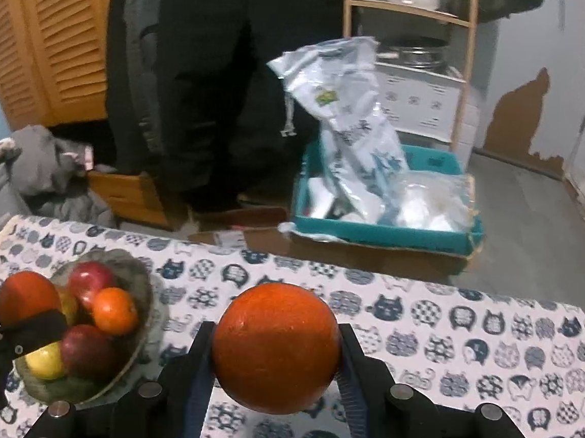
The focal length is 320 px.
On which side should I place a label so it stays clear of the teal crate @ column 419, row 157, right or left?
left
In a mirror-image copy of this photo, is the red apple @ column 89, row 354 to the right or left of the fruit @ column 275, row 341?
right
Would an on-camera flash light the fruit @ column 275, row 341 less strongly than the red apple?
no
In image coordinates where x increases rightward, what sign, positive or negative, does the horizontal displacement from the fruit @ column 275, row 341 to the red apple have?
negative
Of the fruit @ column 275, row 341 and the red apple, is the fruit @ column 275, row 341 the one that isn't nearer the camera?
no
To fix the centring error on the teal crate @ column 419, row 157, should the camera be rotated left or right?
right
